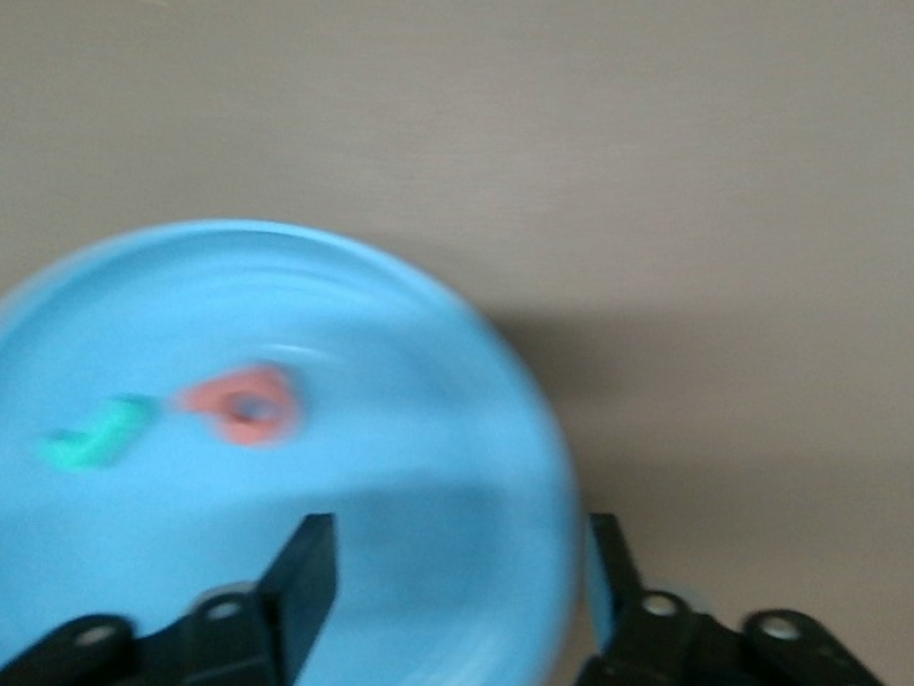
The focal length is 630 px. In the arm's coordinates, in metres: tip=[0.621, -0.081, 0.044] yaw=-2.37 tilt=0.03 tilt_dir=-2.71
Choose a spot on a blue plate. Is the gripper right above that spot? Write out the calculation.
Blue plate: at (427, 443)
Where the gripper would land: (464, 482)
Error right in the picture: about -0.011 m
Error up in the picture: about 0.013 m
Picture right, in the arm's axes = (cos(yaw), sin(yaw)) = (cos(-2.37), sin(-2.37)) = (-0.717, -0.697)
Picture up, in the arm's axes = (-sin(yaw), cos(yaw)) = (0.697, -0.717)
Move = error right * picture right + error up * picture up = -0.011 * (-0.717, -0.697) + 0.013 * (0.697, -0.717) = (0.017, -0.002) m
New position = tip + move = (0.621, -0.081) + (0.017, -0.002) = (0.638, -0.083) m
Distance to move = sqrt(0.017^2 + (-0.002)^2) = 0.017 m
Lined up (within 0.02 m)? 0.017 < 0.02, so yes
